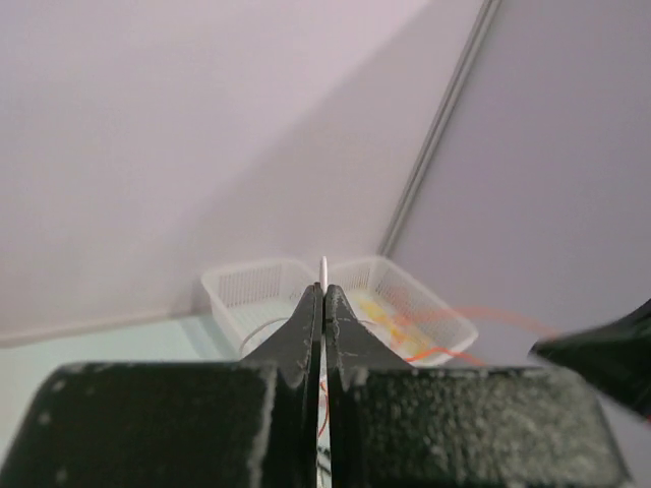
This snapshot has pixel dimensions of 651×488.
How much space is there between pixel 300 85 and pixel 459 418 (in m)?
0.758

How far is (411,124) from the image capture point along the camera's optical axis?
93.8cm

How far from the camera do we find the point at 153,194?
2.230ft

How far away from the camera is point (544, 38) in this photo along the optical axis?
79.8 centimetres

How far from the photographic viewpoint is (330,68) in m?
0.735

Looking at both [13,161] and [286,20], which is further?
[286,20]

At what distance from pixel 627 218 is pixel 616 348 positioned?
0.519m

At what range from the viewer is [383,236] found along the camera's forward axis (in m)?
1.129

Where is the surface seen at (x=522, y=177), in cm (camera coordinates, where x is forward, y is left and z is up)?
(85.0, -41.6, 15.0)

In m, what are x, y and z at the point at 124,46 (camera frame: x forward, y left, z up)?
(0.539, 0.280, 0.275)

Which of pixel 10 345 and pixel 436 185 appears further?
pixel 436 185

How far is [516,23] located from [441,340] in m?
0.734

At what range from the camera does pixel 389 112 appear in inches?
34.55

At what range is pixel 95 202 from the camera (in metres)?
0.634

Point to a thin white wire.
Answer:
(323, 265)

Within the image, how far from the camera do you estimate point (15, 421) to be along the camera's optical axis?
0.567 metres

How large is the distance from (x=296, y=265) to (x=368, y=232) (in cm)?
23.8

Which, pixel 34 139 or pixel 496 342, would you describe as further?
pixel 496 342
